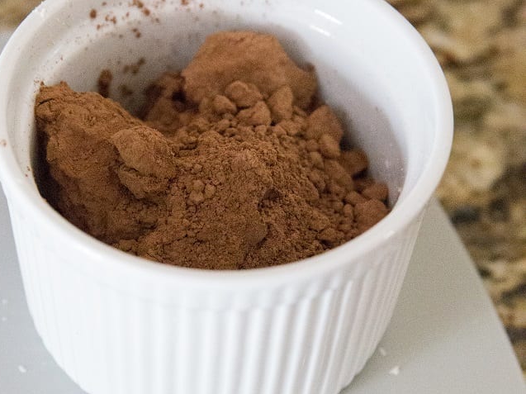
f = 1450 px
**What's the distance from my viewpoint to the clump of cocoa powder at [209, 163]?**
0.297 m

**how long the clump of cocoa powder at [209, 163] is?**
0.071 m

